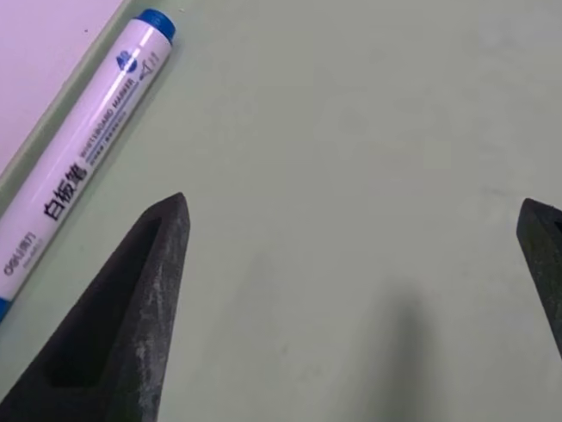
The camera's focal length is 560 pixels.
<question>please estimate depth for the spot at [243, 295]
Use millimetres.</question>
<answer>roughly 174 mm</answer>
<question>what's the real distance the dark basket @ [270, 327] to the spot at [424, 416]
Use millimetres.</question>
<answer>not visible</answer>
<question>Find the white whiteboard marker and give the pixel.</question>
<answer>[56, 196]</answer>
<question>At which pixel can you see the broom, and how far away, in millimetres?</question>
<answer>broom not visible</answer>
